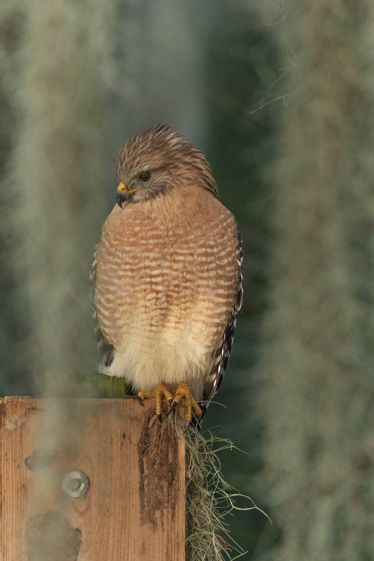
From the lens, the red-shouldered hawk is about 40.2 inches away.
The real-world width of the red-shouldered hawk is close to 6.7 inches.
